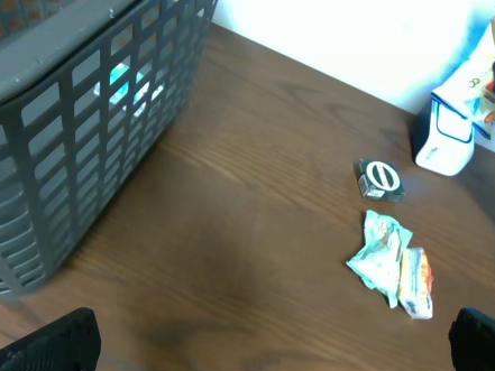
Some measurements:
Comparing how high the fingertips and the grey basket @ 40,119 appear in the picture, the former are lower.
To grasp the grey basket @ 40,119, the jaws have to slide left.
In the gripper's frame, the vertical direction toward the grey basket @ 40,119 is up.
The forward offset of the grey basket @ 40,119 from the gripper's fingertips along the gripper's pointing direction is 0.108m.
